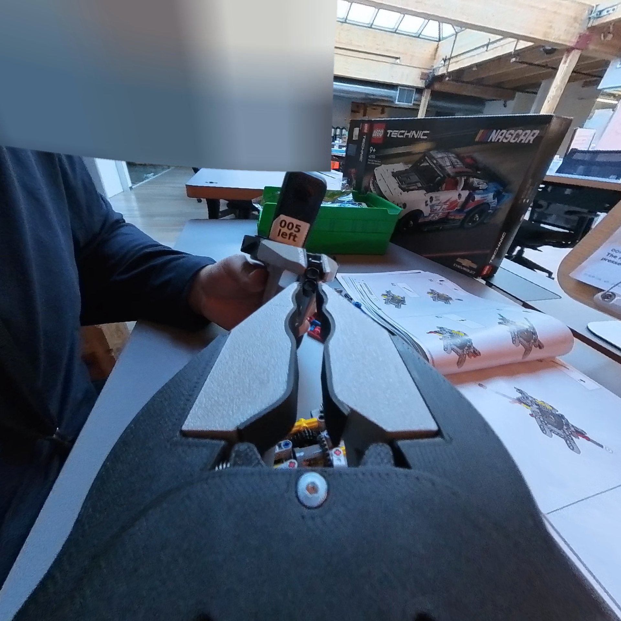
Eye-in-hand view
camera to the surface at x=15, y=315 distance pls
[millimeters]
197 mm

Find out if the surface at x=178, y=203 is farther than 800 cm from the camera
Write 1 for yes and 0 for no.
0

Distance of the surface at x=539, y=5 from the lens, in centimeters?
438.9 cm

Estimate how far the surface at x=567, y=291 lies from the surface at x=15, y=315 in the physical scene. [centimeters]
59.5 cm

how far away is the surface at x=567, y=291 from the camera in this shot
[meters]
0.355 m

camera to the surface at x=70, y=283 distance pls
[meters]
0.254 m

